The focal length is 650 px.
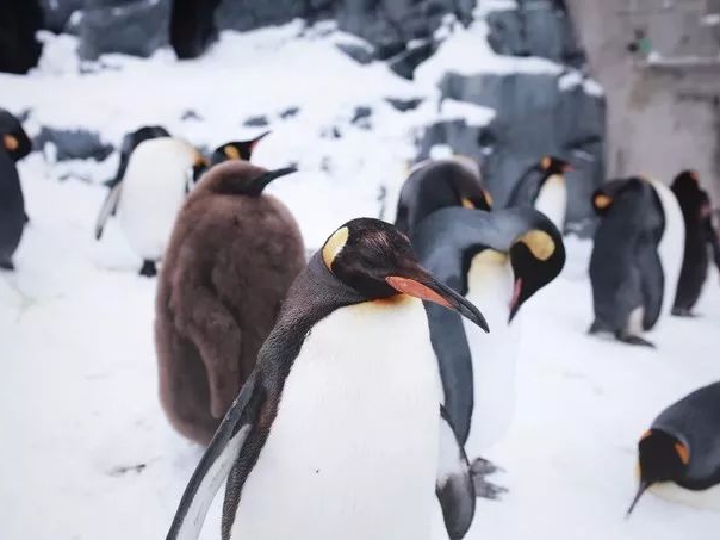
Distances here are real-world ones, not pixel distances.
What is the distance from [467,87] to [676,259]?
6.92ft

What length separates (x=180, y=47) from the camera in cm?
411

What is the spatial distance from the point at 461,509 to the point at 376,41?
4019mm

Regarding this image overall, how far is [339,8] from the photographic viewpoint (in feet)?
14.8

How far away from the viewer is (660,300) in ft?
7.00

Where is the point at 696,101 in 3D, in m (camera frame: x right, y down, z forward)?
(1.78, -0.89, 3.40)

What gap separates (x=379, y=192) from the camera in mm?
2610

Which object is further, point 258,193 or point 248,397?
point 258,193

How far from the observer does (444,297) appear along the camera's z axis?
22.4 inches

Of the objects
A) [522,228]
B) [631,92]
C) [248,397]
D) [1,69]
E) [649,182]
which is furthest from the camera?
[631,92]

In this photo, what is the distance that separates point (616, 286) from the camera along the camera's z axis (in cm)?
210

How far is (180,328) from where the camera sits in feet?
3.20

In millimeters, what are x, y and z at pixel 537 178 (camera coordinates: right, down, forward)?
(869, -451, 3179)

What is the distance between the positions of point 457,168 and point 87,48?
120 inches

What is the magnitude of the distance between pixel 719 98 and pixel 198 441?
3.27 metres

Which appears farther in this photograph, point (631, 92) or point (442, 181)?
point (631, 92)

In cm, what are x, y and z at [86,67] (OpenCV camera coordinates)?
(-145, -108, 348)

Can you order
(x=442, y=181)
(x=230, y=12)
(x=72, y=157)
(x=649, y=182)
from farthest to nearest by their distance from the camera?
(x=230, y=12) → (x=72, y=157) → (x=649, y=182) → (x=442, y=181)

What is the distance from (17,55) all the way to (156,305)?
2301 mm

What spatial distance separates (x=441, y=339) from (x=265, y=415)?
0.39 m

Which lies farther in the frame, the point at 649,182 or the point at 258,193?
the point at 649,182

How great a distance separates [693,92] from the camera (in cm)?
341

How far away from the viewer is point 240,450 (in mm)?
658
